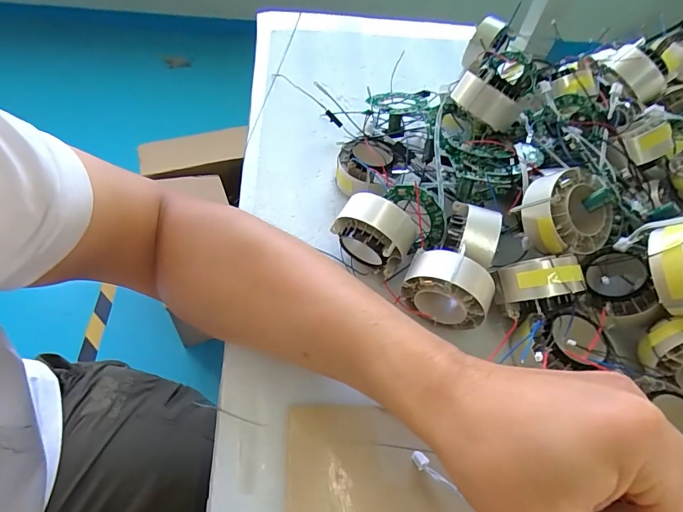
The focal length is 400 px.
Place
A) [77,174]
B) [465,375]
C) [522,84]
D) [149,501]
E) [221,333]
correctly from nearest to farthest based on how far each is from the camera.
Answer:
[465,375]
[77,174]
[221,333]
[149,501]
[522,84]

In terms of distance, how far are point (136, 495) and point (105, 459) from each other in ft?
0.153

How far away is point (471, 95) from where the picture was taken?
383 mm

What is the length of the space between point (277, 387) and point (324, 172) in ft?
0.764

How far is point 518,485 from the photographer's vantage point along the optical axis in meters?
0.164

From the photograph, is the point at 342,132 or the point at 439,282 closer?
the point at 439,282

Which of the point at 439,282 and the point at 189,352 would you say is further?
the point at 189,352

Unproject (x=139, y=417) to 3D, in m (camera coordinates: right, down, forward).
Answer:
(-0.222, 0.177, 0.430)

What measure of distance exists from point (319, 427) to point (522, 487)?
0.504ft

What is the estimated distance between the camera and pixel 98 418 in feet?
1.357

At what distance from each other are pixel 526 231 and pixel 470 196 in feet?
0.194

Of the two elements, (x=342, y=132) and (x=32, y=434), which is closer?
(x=32, y=434)

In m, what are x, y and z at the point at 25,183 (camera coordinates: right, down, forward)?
(-0.175, -0.040, 0.214)

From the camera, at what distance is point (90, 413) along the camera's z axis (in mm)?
415

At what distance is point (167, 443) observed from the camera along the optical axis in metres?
0.414

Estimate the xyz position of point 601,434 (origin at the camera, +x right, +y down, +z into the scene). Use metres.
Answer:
(0.098, 0.067, 0.156)

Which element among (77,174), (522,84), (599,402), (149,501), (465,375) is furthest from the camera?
(522,84)

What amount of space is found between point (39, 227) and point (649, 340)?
424 millimetres

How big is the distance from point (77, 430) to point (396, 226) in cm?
37.8

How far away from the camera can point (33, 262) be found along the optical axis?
0.746 ft

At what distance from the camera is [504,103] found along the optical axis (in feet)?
1.250

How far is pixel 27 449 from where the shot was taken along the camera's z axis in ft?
0.987

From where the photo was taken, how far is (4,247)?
0.699 ft
